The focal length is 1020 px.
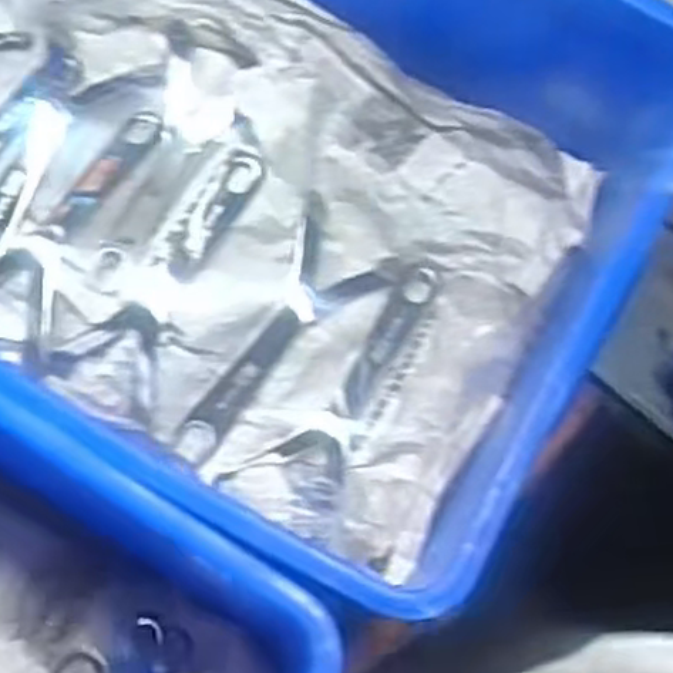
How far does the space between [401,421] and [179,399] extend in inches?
5.39

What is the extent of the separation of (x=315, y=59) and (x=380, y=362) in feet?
0.667

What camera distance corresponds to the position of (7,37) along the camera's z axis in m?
0.681

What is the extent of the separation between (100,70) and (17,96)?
0.059m

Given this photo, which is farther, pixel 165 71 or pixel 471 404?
pixel 165 71

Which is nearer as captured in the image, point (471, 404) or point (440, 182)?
point (471, 404)

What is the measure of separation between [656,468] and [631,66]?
282 mm

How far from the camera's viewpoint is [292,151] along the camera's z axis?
673mm

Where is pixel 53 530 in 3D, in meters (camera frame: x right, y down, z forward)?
(-0.179, 0.123, 0.637)

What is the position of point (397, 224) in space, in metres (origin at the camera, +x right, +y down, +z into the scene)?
(0.038, -0.073, 0.668)

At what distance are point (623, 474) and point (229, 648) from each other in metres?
0.317

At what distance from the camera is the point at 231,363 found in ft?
2.095

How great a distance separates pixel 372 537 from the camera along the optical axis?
1.960 feet

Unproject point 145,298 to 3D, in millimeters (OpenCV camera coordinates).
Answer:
(-121, -24, 642)

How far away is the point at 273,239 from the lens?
2.160ft

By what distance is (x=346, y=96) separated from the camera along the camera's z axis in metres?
0.681

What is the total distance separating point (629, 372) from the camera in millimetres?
743

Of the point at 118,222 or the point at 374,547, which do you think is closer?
the point at 374,547

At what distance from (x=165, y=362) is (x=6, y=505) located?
0.456 feet

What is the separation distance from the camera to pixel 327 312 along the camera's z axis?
0.656 metres

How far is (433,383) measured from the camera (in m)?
0.630
